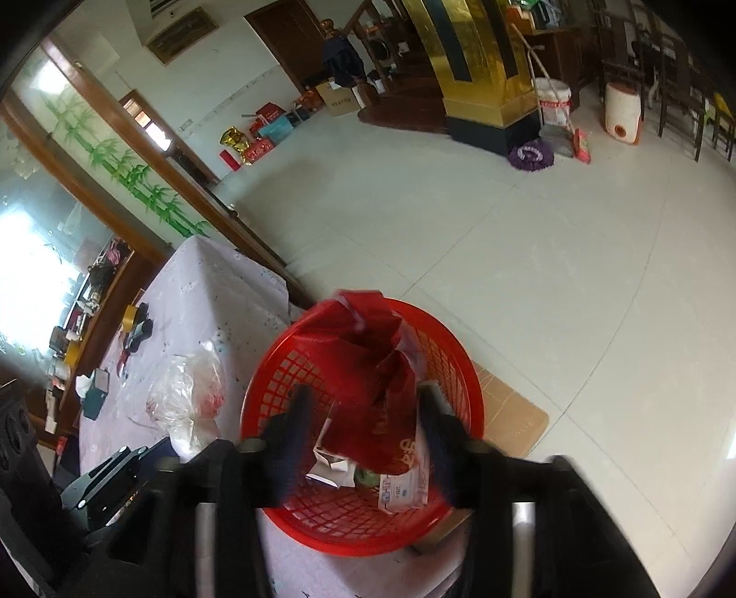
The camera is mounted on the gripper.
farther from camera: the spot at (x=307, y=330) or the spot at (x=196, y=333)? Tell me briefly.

Looks like the spot at (x=196, y=333).

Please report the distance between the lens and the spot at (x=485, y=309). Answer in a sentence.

It's 1.013 metres away.

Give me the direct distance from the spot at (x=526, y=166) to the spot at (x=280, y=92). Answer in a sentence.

They're about 3.833 metres apart.

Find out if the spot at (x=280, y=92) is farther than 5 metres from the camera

no

